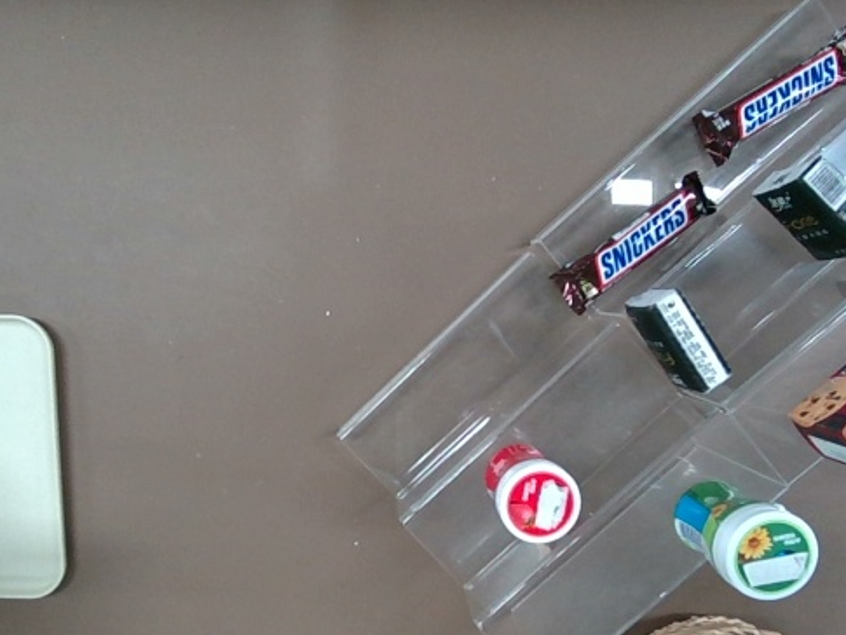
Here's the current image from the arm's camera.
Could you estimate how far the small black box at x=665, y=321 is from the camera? Approx. 43.0 cm
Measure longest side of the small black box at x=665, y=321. Approx. 7.6 cm
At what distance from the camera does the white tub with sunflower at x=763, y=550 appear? Approx. 37.5 cm
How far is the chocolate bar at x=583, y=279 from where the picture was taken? Approx. 51.3 cm
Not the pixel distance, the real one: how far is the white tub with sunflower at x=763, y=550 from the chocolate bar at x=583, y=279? Approx. 22.8 cm
